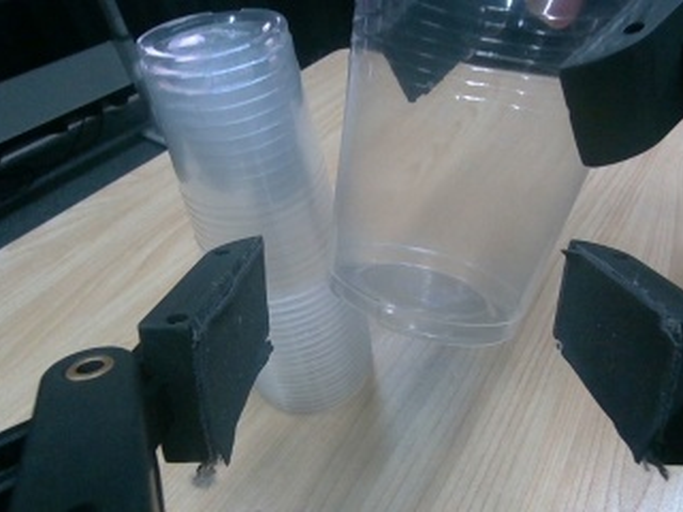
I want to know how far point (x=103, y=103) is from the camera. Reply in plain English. That's 78.6 in.
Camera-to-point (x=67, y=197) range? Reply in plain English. About 62.9 in from the camera.
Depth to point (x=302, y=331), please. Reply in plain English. Approximately 8.0 in.
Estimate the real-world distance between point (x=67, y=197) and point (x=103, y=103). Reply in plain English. Roughly 23.7 in in a straight line.
